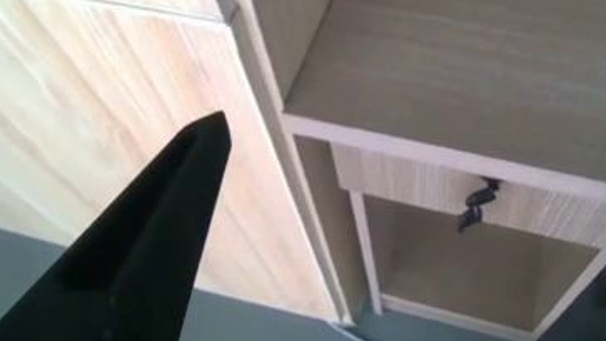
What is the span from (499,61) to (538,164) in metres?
0.092

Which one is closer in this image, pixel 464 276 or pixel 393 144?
pixel 393 144

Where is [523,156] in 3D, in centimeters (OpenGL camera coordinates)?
(15.6, 1.0, -37.2)

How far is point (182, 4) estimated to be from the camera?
314mm

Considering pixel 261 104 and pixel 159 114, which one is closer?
pixel 261 104

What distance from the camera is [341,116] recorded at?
1.340ft

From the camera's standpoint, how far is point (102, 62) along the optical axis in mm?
400

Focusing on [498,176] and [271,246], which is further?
[271,246]

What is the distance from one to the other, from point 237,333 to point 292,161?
0.605 meters

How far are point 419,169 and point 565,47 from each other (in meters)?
0.150

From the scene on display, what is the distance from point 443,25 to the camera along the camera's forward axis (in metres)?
0.432

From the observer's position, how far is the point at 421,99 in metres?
0.405

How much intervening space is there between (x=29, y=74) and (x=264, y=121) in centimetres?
19.2

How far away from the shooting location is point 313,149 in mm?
482

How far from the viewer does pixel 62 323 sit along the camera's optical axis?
0.274 ft

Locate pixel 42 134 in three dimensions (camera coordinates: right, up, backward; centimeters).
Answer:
(-24.4, 3.5, -56.3)

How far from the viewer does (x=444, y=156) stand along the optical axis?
39.2 cm

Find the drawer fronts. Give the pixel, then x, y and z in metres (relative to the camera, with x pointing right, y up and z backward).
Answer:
(19, 89), at (-0.230, 0.067, -0.486)
